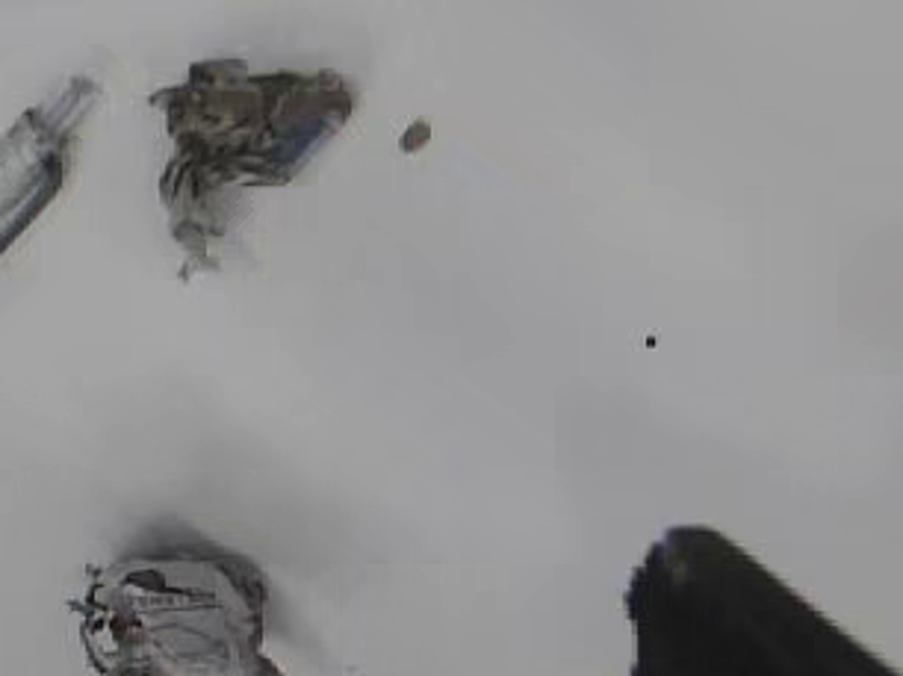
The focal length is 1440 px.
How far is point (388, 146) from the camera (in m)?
0.30
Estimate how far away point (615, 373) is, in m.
0.30
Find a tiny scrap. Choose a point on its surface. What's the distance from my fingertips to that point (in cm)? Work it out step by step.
Where the fingertips would meet: pixel (263, 576), depth: about 12.1 cm
Tiny scrap: pixel (243, 128), depth: about 28.0 cm
Forward = object depth - fingertip depth = 28.0 - 12.1 = 15.9 cm
Right of the fingertips: about -0.5 cm
Down from the fingertips: about -5.3 cm
Straight-line distance = sqrt(forward^2 + right^2 + down^2) = sqrt(15.9^2 + (-0.5)^2 + (-5.3)^2) = 16.8 cm
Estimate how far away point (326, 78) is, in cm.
29.1
